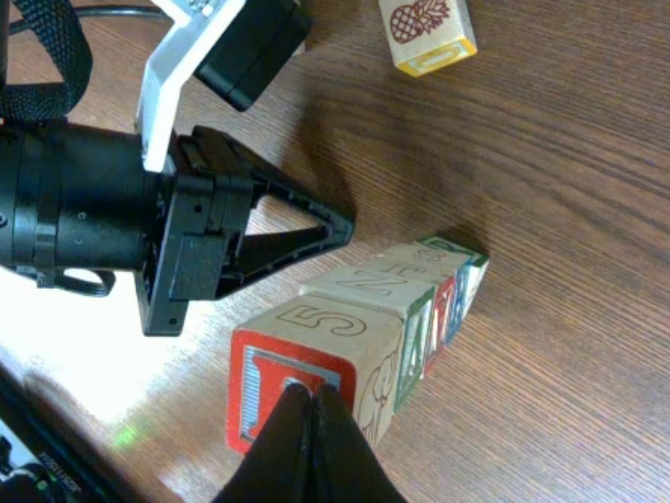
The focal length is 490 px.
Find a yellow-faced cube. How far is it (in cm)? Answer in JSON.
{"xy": [429, 29], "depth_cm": 19.9}
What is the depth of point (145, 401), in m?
0.34
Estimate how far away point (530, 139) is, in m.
0.21
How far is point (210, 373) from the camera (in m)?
0.31
